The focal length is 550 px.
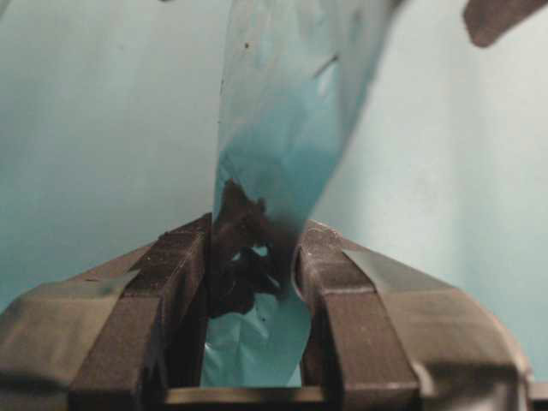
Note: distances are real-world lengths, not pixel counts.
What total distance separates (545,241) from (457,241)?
1.41 inches

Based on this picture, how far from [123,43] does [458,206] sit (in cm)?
14.8

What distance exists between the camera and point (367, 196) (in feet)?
0.657

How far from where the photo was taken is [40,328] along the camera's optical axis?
0.245ft

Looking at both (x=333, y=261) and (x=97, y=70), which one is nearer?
(x=333, y=261)

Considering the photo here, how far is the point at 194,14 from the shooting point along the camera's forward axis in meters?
0.240

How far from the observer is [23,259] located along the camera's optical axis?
0.166 m

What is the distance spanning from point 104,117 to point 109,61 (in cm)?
3.0

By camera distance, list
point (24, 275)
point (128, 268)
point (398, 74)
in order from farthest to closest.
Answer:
point (398, 74), point (24, 275), point (128, 268)

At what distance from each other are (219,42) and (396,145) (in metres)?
0.086

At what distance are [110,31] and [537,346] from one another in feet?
0.655

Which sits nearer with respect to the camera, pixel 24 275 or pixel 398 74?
pixel 24 275

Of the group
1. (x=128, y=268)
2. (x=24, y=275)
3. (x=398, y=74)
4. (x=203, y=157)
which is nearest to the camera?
(x=128, y=268)

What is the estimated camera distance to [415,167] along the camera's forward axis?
212mm

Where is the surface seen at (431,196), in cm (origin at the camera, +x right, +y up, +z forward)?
(6.3, 0.2, 20.5)

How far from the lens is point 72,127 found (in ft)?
0.642

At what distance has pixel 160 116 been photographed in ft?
0.672

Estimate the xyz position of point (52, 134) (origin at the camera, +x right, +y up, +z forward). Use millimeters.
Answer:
(-75, 24, 193)

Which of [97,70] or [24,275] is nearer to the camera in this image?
[24,275]

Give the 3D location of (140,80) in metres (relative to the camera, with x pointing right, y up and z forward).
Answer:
(-0.048, 0.047, 0.213)

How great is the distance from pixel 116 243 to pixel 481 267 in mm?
125

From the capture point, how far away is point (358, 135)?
8.52 inches

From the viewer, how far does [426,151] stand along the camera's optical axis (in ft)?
0.712
